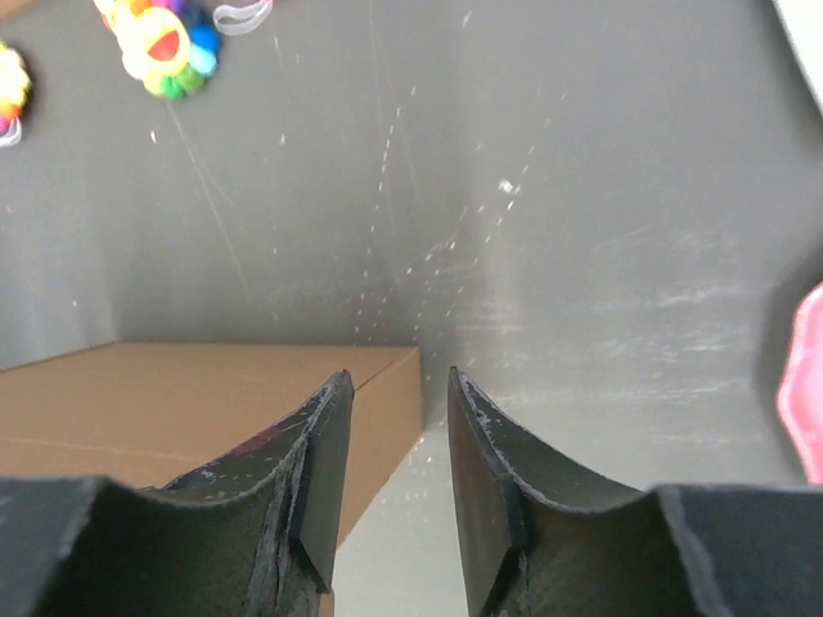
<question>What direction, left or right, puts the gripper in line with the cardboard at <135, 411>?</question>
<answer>left</answer>
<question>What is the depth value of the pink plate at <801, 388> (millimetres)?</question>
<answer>259 millimetres</answer>
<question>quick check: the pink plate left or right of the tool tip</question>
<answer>right</answer>
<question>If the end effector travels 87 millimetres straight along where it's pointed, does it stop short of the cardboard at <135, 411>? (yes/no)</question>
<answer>no</answer>
